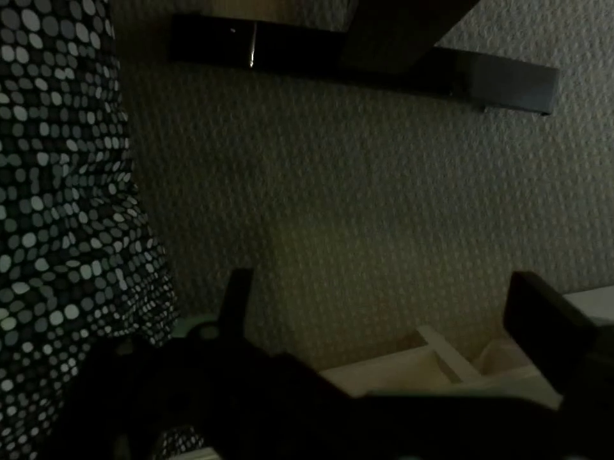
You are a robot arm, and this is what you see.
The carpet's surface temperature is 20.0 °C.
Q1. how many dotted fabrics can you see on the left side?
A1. There is one dotted fabric on the left.

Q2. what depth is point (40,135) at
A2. 28.6 cm

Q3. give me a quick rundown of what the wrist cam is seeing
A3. It's a dim view of a textured, greyish carpet with a glossy black bar lying across the top. A black fabric with white and grey dots hangs down the left side. Dark gripper parts fill the bottom, with some pale, boxy edges showing behind them.

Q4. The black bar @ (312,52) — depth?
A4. 72.5 cm

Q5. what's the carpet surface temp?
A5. 20.0 °C

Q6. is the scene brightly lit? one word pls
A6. No

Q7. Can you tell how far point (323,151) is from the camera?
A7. 82.9 cm

